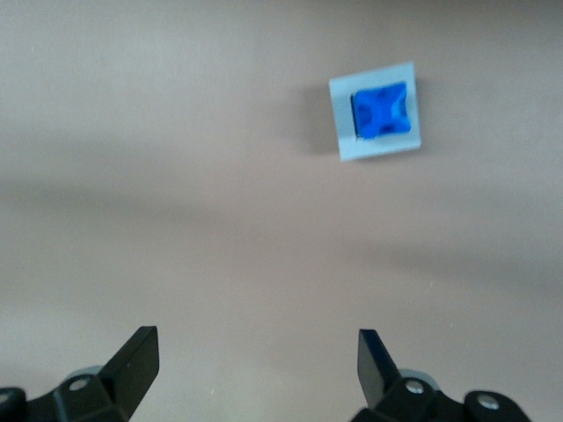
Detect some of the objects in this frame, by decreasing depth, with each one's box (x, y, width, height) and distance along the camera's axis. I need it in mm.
- light blue square box: [329, 62, 92, 99]; 392 mm
- blue plastic block: [351, 82, 60, 58]; 375 mm

